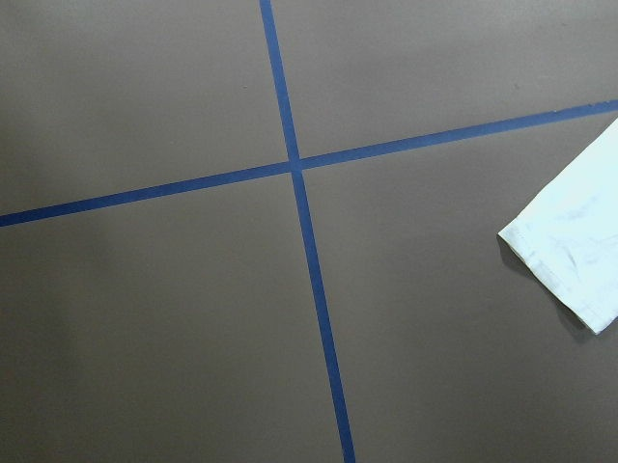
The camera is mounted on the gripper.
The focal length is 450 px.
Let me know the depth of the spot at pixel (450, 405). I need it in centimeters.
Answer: ~38.4 cm
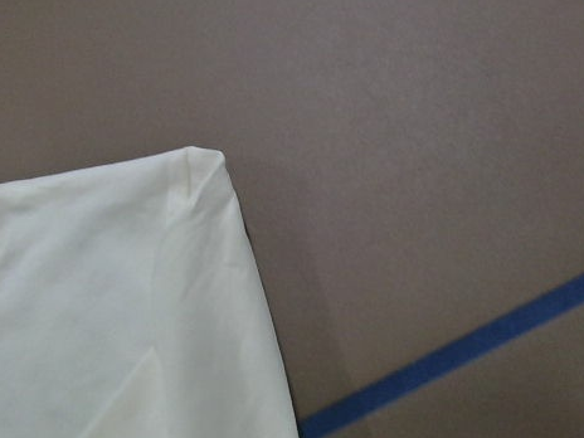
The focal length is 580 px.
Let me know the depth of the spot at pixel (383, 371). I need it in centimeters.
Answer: ~23.3 cm
